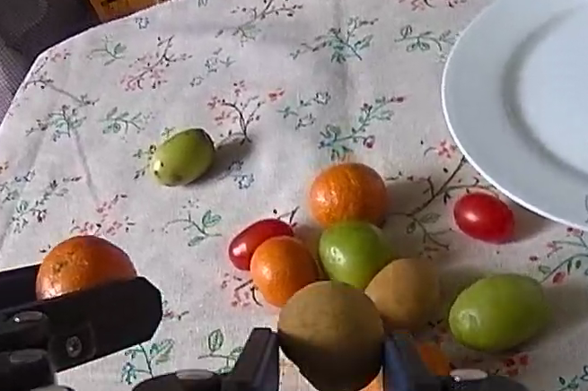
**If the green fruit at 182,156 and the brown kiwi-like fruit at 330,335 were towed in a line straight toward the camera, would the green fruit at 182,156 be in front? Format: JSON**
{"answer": "no"}

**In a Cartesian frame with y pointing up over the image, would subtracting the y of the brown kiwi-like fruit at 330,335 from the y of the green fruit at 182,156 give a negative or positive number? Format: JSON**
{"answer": "positive"}

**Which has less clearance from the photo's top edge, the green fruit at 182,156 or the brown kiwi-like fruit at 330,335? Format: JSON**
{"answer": "the green fruit"}

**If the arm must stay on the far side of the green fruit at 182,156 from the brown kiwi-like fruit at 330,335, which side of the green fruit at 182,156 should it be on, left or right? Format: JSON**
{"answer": "left"}

